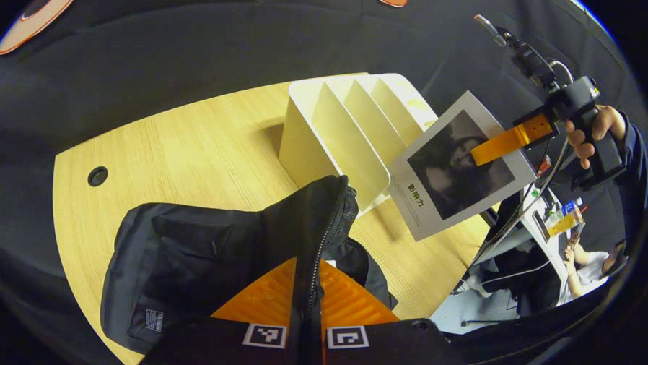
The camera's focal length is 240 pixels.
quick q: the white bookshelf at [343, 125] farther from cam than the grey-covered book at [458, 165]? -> yes
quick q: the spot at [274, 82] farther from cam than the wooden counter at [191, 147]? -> yes
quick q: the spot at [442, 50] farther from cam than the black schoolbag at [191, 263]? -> yes
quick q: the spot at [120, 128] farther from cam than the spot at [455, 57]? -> no
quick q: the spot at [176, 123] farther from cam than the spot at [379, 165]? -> yes
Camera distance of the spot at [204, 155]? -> 45.4 cm
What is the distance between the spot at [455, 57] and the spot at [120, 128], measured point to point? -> 145.2 cm
